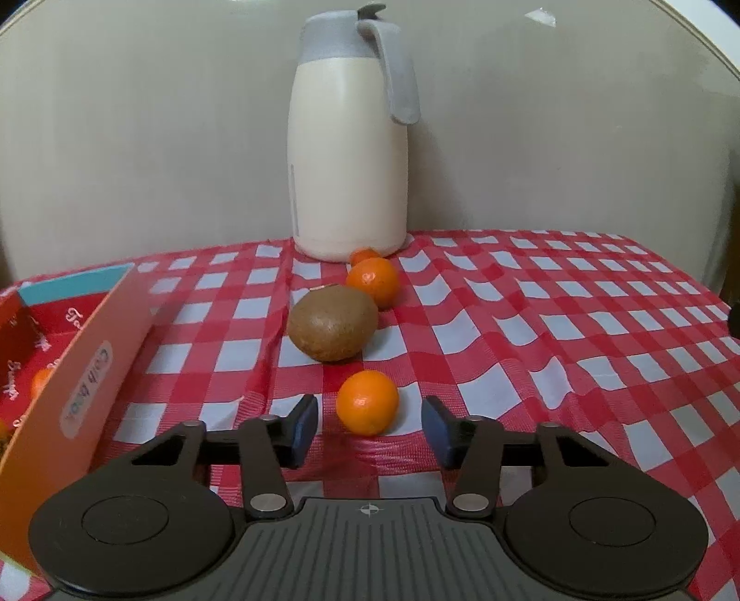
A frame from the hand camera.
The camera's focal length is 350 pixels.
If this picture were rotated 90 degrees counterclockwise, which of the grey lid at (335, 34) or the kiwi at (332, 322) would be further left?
the grey lid
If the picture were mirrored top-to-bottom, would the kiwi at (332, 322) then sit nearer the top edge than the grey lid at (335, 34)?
yes
